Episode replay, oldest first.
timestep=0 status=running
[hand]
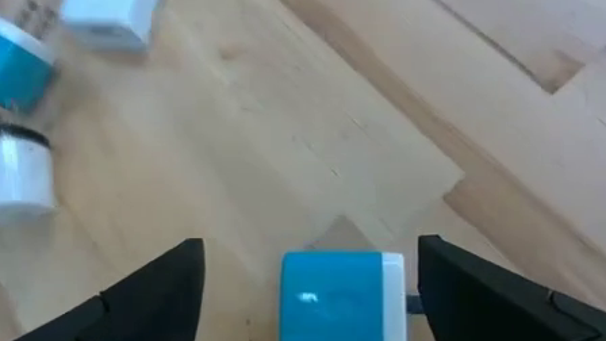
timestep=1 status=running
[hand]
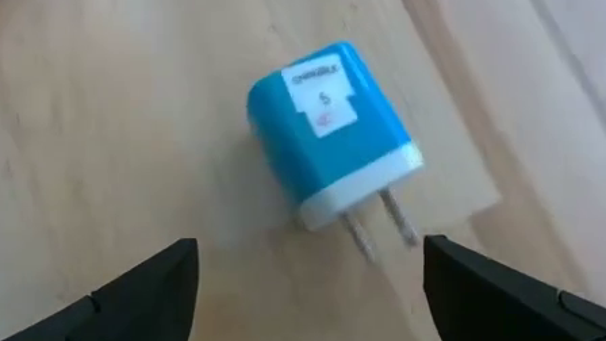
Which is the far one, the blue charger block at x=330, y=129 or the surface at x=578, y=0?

The surface at x=578, y=0, it's more distant.

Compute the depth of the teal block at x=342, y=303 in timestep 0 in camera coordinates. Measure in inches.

About 5.5 inches.

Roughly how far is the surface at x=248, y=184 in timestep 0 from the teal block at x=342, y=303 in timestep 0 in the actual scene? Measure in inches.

2.7 inches

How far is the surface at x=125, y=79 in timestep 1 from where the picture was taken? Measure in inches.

Maybe 5.6 inches.

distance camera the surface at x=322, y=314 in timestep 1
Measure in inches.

That's 5.2 inches.

